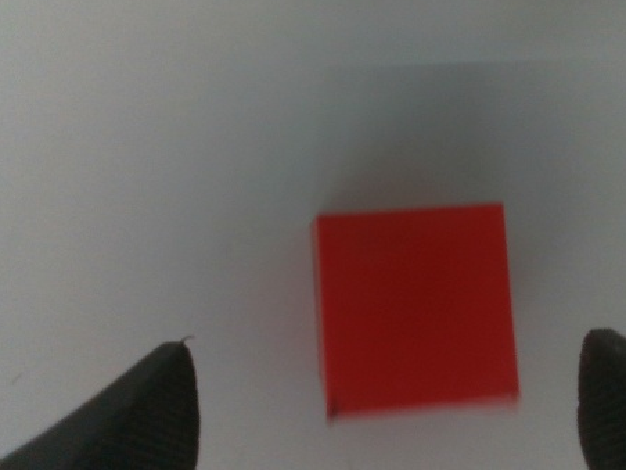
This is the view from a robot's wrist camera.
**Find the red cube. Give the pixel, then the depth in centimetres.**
(413, 311), 16.5 cm

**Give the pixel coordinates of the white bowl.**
I can't see the white bowl here.

